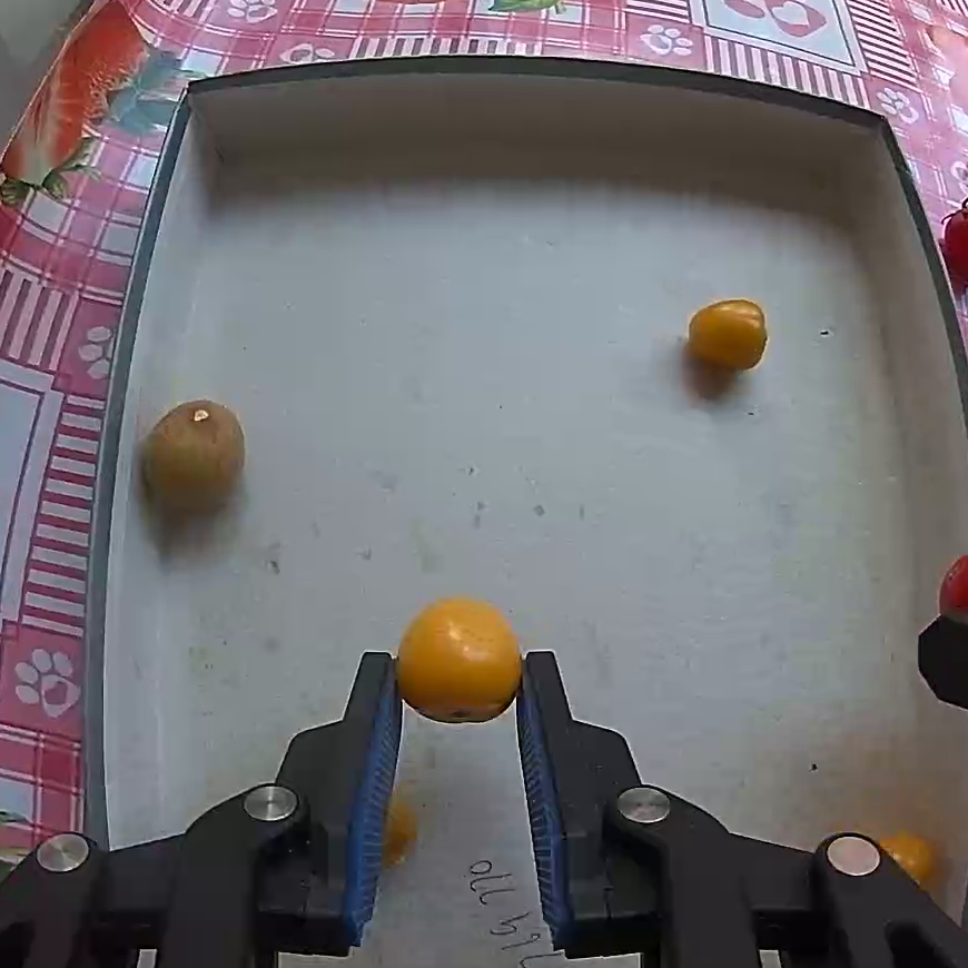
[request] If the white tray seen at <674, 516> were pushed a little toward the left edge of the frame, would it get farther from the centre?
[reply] no
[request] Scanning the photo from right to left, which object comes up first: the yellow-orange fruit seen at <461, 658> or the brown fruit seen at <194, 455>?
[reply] the yellow-orange fruit
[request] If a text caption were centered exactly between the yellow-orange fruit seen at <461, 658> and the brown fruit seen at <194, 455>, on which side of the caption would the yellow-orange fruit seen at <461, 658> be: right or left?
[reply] right
